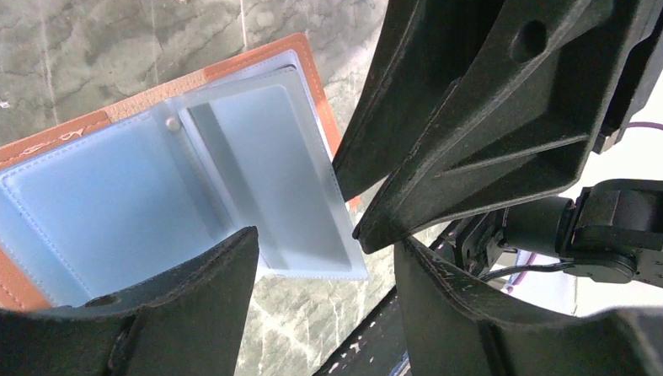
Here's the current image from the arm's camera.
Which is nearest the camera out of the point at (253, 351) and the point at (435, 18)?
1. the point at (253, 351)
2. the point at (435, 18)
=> 2
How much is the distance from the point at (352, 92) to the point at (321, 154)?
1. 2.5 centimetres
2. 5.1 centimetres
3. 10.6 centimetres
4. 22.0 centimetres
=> 3
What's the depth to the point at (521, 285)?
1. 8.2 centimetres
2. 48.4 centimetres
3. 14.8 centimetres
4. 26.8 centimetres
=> 2
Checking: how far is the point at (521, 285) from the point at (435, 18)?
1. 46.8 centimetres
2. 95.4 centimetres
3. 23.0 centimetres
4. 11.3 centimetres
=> 1
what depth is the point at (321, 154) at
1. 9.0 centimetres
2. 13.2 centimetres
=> 2
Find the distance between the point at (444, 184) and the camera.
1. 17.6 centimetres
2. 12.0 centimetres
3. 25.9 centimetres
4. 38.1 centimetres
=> 2
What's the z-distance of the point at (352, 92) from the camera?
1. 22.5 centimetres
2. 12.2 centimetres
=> 1
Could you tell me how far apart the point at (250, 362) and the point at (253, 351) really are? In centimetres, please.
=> 0.6 centimetres.
